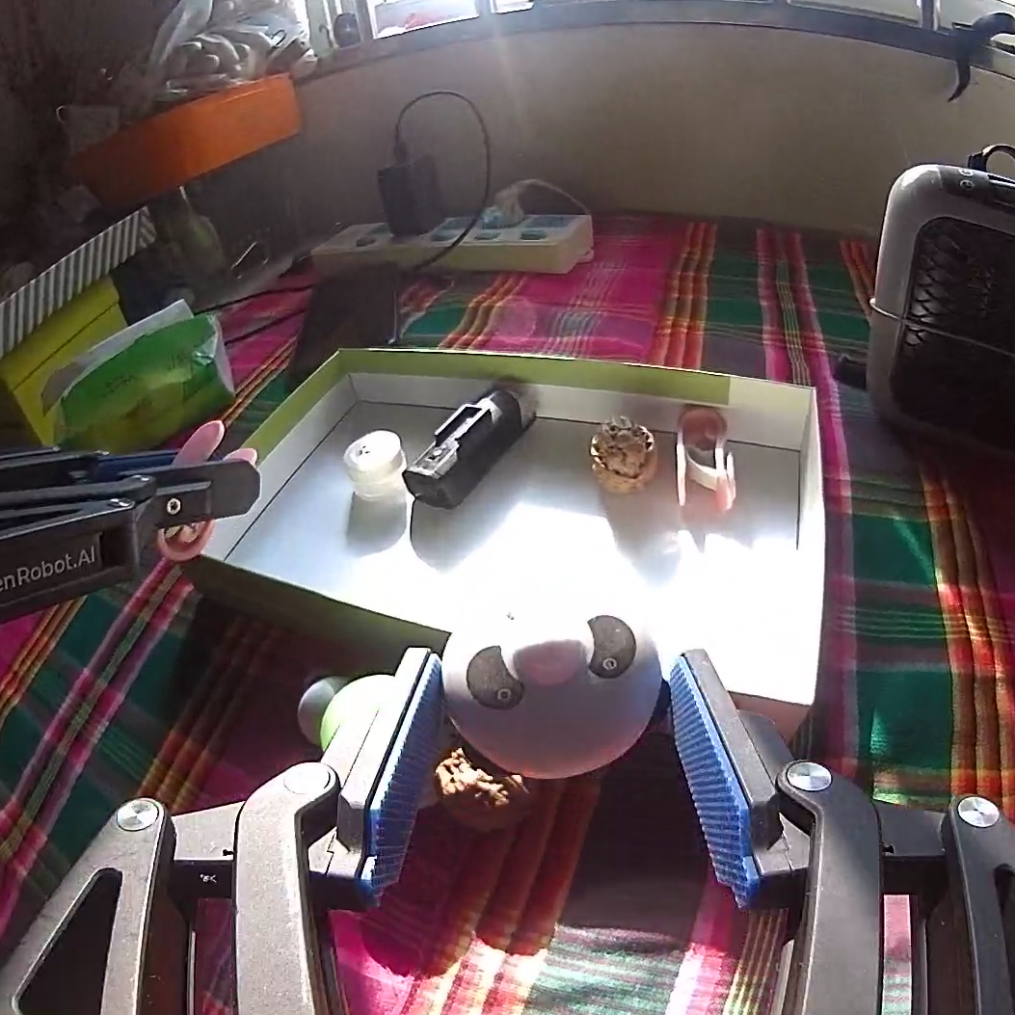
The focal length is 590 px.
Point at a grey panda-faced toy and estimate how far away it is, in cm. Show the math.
Position in the image: (546, 692)
Endpoints: (446, 699), (660, 691)
Apparent size = sqrt((660 - 446)^2 + (699 - 691)^2) = 214 px
Physical size: about 4.2 cm
Distance from the camera = focal length * physical size / apparent size = 590 * 4.2 / 214 = 11.6 cm
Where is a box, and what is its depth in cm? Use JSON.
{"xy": [386, 579], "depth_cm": 22.7}
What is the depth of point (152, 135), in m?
0.37
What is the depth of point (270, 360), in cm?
38.2
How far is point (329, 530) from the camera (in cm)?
24.9
